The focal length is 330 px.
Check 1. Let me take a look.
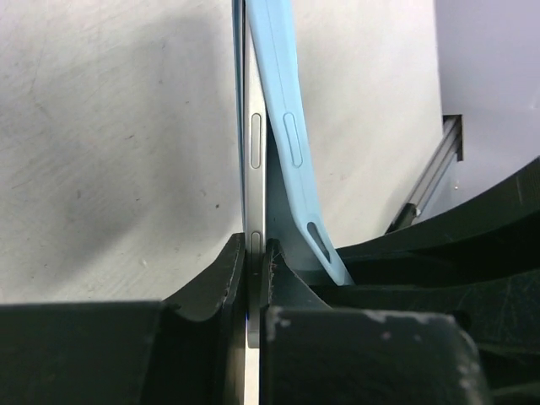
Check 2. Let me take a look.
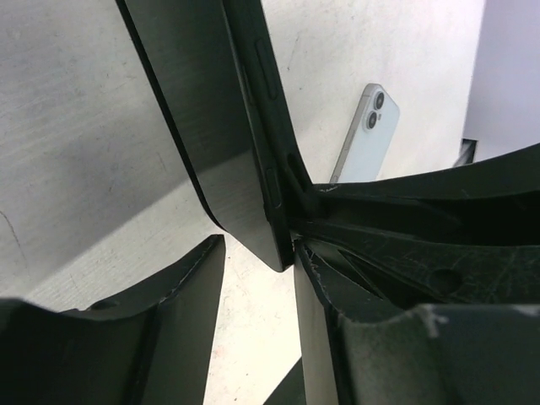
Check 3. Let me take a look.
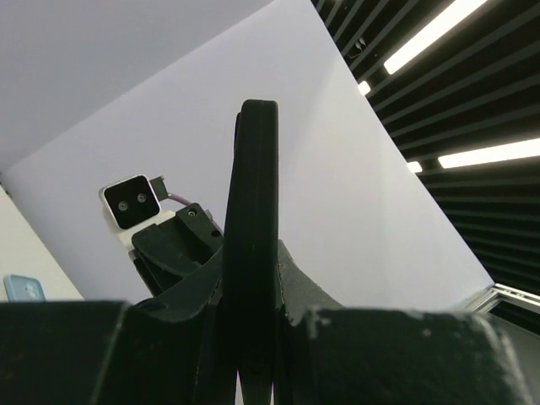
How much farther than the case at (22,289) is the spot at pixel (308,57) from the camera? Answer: 11.6 inches
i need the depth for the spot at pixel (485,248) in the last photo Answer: 123.0 inches
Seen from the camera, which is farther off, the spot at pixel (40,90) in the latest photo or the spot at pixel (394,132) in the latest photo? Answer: The spot at pixel (394,132) in the latest photo
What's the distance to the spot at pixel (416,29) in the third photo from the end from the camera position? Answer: 15.3 inches
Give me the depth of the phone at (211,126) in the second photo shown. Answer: 5.4 inches
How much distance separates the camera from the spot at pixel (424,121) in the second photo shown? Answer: 15.9 inches
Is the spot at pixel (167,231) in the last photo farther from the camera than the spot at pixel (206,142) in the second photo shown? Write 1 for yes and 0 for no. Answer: 1
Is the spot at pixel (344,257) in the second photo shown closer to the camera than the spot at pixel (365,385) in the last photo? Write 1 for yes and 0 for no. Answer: 0
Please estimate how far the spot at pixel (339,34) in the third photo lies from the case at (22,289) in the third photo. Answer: 127.0 inches
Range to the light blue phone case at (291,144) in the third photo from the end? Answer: 4.2 inches
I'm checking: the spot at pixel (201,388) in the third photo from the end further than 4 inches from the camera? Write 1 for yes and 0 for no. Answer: 0
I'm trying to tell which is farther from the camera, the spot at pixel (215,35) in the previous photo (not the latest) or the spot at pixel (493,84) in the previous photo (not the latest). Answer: The spot at pixel (493,84) in the previous photo (not the latest)
